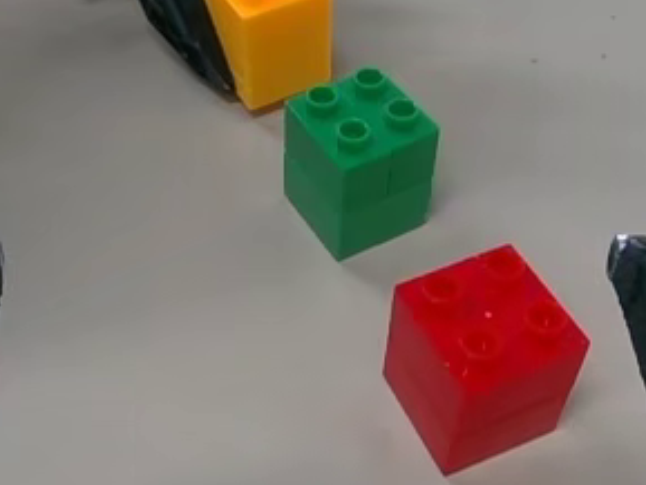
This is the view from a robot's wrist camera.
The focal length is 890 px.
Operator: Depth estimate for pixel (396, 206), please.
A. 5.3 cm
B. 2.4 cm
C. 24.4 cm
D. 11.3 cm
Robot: C
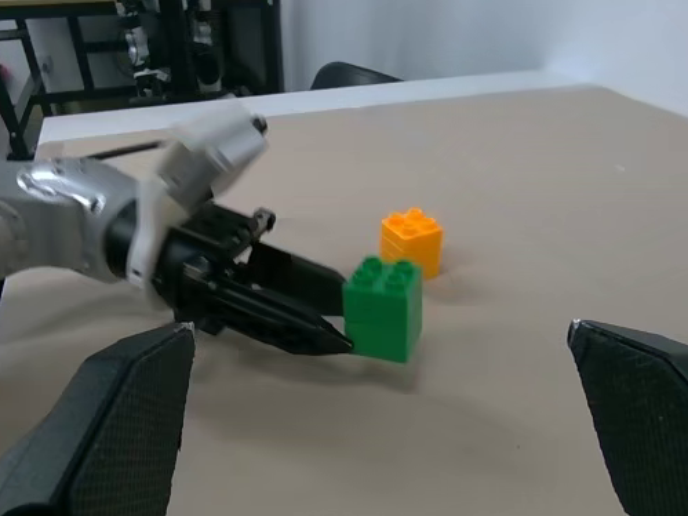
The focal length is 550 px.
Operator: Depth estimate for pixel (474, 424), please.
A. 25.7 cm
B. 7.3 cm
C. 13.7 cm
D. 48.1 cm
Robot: A
